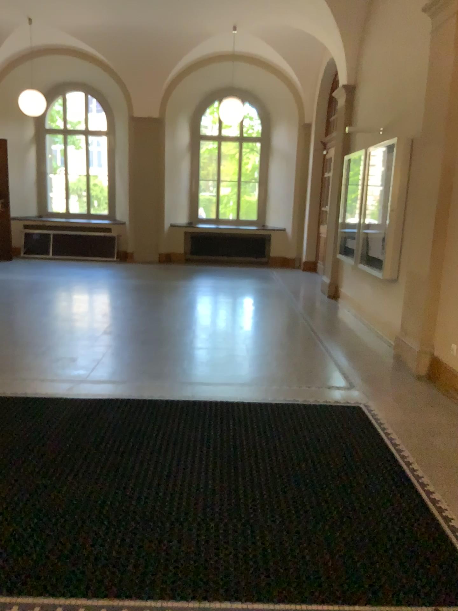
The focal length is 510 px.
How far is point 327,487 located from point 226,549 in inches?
29.7

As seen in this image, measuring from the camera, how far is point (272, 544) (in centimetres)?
226

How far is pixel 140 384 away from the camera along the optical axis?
13.6ft

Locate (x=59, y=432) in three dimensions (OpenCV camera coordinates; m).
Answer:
(-1.07, 0.85, 3.27)

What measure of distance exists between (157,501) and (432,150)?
12.0 ft

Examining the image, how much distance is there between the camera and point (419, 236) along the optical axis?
15.2ft

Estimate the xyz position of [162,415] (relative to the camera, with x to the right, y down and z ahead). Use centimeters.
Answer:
(-46, 81, 358)

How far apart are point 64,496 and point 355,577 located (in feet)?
4.68

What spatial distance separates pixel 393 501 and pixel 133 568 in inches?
53.3

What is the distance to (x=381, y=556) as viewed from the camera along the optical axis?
2217 millimetres

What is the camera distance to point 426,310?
4.43 m

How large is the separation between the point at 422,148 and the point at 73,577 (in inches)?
170

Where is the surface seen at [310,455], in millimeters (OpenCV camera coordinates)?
(491, 939, 3068)

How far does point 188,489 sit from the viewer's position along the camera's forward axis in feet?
8.75

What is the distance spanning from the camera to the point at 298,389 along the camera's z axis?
13.6ft

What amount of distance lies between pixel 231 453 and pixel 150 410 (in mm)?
841

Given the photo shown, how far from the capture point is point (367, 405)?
3.87 m

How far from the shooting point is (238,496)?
2615mm
